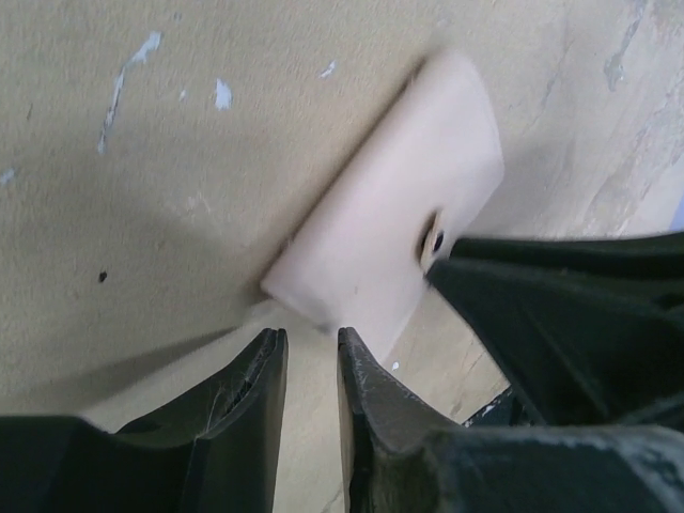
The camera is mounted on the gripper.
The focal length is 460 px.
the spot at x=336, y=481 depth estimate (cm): 24.3
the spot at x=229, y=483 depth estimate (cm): 6.6
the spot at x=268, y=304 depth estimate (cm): 16.0
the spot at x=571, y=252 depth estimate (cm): 17.6
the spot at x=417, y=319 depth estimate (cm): 23.5
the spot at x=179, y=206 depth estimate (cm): 12.3
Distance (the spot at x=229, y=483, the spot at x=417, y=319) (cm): 17.8
